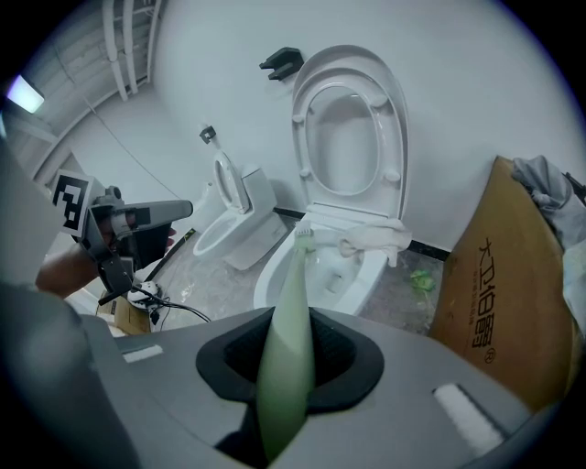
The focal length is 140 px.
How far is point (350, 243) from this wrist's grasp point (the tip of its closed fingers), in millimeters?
354

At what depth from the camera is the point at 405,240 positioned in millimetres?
374

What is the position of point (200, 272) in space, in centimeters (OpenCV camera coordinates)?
(-98.6, 37.7, 130.8)

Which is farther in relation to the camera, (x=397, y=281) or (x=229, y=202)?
(x=229, y=202)

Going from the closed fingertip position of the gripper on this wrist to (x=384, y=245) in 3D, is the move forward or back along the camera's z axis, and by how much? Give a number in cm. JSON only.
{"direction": "forward", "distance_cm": 25.6}

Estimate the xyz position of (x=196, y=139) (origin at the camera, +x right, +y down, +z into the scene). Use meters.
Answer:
(-1.243, -1.260, 1.355)

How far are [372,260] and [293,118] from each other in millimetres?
505

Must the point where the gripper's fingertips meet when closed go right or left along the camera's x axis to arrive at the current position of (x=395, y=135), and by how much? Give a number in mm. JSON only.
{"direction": "right", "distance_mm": 252}

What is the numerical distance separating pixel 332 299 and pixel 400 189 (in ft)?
1.701

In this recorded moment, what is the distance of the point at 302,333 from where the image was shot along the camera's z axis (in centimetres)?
7.4

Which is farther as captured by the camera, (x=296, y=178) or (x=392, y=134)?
(x=296, y=178)

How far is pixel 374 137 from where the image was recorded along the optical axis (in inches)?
12.36

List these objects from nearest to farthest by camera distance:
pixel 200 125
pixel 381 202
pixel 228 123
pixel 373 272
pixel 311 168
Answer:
pixel 373 272 → pixel 381 202 → pixel 311 168 → pixel 228 123 → pixel 200 125

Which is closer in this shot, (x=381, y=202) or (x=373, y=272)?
(x=373, y=272)

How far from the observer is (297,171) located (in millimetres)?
897

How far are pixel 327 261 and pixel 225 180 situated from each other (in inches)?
36.60

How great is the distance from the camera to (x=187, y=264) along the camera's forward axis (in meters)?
1.524

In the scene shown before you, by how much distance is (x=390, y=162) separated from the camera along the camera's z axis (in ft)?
0.963

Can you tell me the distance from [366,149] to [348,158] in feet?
0.230

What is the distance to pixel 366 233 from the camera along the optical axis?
38.9 cm

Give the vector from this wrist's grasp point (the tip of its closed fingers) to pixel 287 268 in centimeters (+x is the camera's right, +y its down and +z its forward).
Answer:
(-1.6, 6.8, 41.6)

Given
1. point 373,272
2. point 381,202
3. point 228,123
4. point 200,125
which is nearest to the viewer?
point 373,272

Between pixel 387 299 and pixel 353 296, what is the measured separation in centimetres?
48.1

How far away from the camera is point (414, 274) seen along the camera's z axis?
0.599 m

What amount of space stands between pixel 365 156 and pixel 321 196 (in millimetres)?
220

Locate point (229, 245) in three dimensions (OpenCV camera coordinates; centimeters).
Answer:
(-43.5, 5.3, 90.1)

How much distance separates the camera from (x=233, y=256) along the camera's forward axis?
1.020 metres
